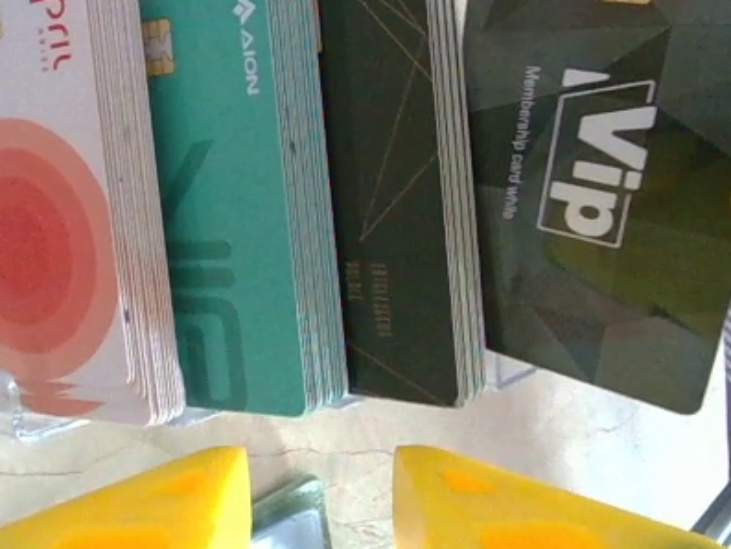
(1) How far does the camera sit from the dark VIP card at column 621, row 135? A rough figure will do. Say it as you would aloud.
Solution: Five inches
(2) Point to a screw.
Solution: Screw not visible
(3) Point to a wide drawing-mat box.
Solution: Not in frame
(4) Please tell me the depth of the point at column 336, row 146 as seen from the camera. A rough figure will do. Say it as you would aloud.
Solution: Six inches
